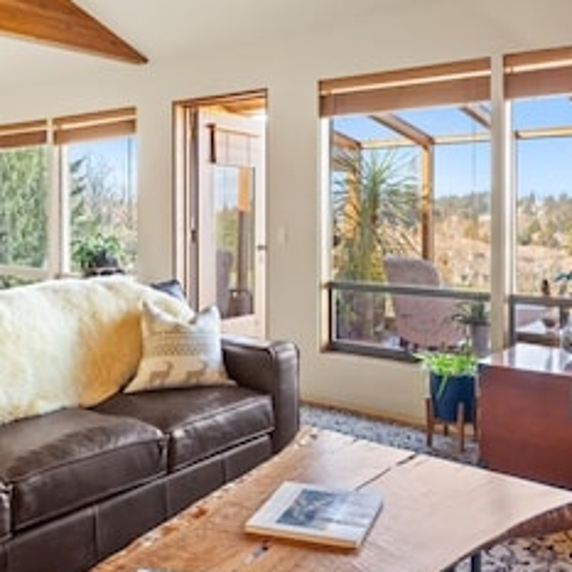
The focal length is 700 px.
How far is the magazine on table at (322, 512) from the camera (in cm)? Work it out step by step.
Edge pixels: (257, 509), (375, 523)
Real size: about 28.8 cm
Size in pixels = sqrt((375 - 257)^2 + (523 - 509)^2) = 119 px
Depth = focal length * real size / size in pixels = 700 * 28.8 / 119 = 169.4 cm
